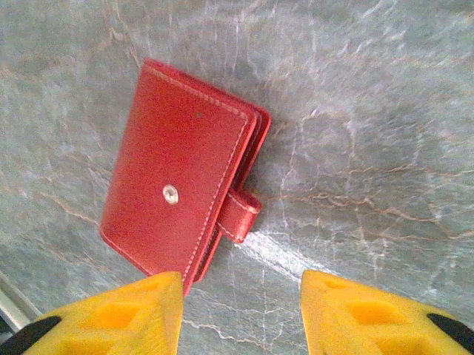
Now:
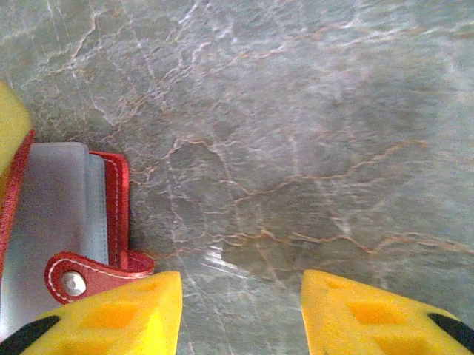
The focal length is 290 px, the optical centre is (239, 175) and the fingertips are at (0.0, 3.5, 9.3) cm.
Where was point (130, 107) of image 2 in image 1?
[283, 70]
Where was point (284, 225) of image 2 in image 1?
[386, 199]
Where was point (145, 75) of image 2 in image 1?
[307, 47]
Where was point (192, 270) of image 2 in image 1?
[289, 214]
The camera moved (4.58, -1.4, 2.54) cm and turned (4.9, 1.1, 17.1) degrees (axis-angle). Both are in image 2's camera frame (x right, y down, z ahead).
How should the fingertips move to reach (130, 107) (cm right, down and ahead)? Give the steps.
Same point in image 1: (283, 70)
Lens distortion: small
With the camera's turn undone = (283, 70) rotated by (-4.9, -1.1, -17.1) degrees = (248, 90)
Parallax in x = 248 - 130 = 118 px
Pixels from centre = 248 - 239 = 9 px
Depth = (focal length * move right - pixels from centre * move ahead) / parallax = (290 * 4.58 - 9 * 2.54) / 118 = (1328.2 - 22.86) / 118 = 1305.34 / 118 = 11.1 cm
Right of the camera = (x - centre x) * depth / focal length = (130 - 239) * 11.1 / 290 = -4.2 cm
Down from the camera = (y - centre y) * depth / focal length = (107 - 175) * 11.1 / 290 = -2.6 cm
From the fingertips = (right, down, depth) - fingertips = (-4.2, -2.6, 11.1) - (0.0, 3.5, 9.3) = (-4.2, -6.1, 1.8) cm
Between the fingers? no
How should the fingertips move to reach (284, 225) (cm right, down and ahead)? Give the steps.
Same point in image 1: (386, 199)
Lens distortion: small
With the camera's turn undone = (386, 199) rotated by (-4.9, -1.1, -17.1) degrees = (384, 180)
Parallax in x = 384 - 284 = 100 px
Pixels from centre = 384 - 239 = 145 px
Depth = (focal length * move right - pixels from centre * move ahead) / parallax = (290 * 4.58 - 145 * 2.54) / 100 = (1328.2 - 368.3) / 100 = 959.9 / 100 = 9.6 cm
Right of the camera = (x - centre x) * depth / focal length = (284 - 239) * 9.6 / 290 = 1.5 cm
Down from the camera = (y - centre y) * depth / focal length = (225 - 175) * 9.6 / 290 = 1.7 cm
From the fingertips = (right, down, depth) - fingertips = (1.5, 1.7, 9.6) - (0.0, 3.5, 9.3) = (1.5, -1.8, 0.3) cm
Between the fingers? maybe
